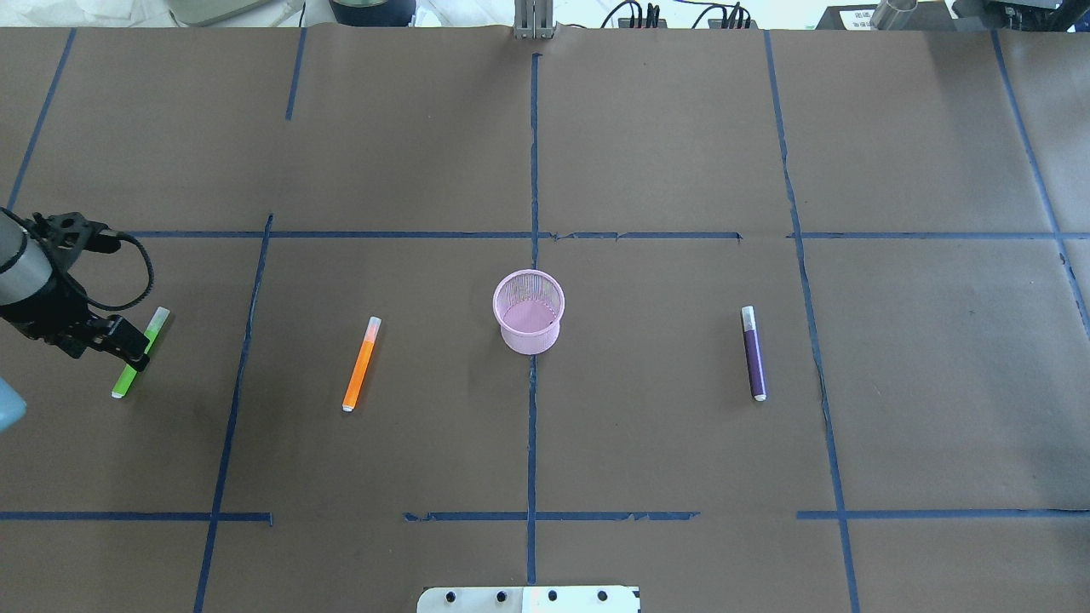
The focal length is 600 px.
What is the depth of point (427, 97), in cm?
98.4
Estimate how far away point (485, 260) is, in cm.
88.5
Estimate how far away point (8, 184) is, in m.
0.924
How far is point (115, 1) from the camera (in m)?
1.185
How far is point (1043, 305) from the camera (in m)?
0.863
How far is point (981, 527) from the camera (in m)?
0.758
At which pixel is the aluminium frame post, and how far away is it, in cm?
(533, 19), 98.9 cm
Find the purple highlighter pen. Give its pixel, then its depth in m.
(754, 362), 0.826 m
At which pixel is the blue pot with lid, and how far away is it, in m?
(359, 13), 1.096 m
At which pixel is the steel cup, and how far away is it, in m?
(886, 16), 1.077 m
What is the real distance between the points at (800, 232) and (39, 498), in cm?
109.8
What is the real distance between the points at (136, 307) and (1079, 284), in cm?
137.0
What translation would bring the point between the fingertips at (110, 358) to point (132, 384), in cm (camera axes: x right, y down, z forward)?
0.1, 3.8, 4.0
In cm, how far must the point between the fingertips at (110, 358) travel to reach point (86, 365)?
9.1
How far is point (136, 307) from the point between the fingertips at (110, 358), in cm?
10.6
